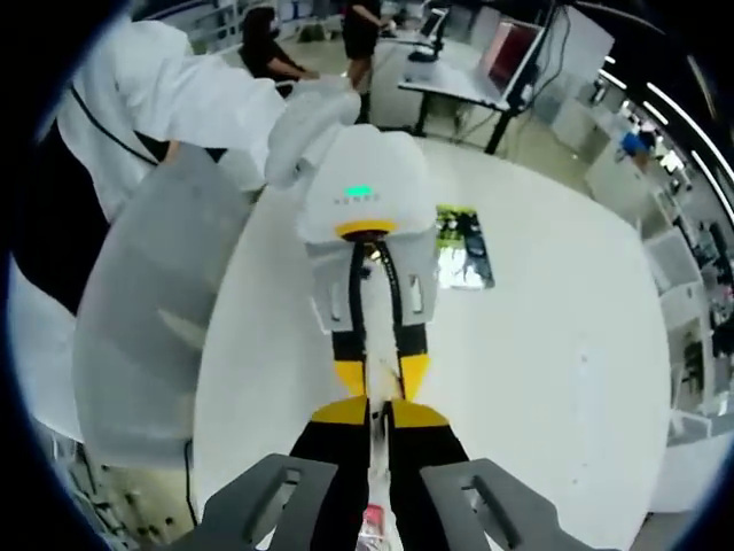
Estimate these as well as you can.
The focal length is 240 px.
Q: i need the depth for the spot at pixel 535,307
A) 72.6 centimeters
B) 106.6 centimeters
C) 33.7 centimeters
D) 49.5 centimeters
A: C) 33.7 centimeters
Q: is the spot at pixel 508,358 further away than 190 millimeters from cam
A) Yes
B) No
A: A) Yes
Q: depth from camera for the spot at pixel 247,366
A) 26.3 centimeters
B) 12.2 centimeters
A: A) 26.3 centimeters
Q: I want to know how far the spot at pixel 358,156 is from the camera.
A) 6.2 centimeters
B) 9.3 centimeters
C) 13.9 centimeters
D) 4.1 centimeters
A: B) 9.3 centimeters
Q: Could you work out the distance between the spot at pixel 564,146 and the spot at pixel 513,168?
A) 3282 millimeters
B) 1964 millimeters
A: A) 3282 millimeters
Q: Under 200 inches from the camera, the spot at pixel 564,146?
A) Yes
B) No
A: A) Yes
